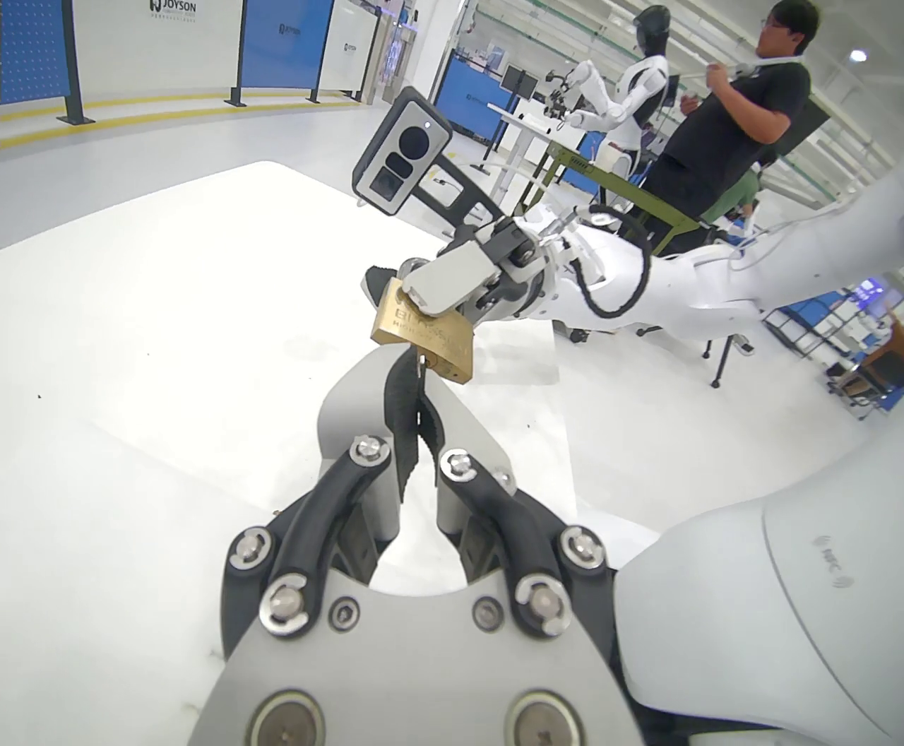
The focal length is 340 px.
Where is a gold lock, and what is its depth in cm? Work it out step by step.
Pixel: (443, 340)
Edges: (378, 306), (473, 356)
Size in the image = sqrt((473 - 378)**2 + (356 - 306)**2) = 107 px
Actual size ~ 4.5 cm
Depth = focal length * actual size / size in the image = 340 * 4.5 / 107 = 14.3 cm
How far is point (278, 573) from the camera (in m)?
0.06
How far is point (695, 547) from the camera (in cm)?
31.7
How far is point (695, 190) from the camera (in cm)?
144.0
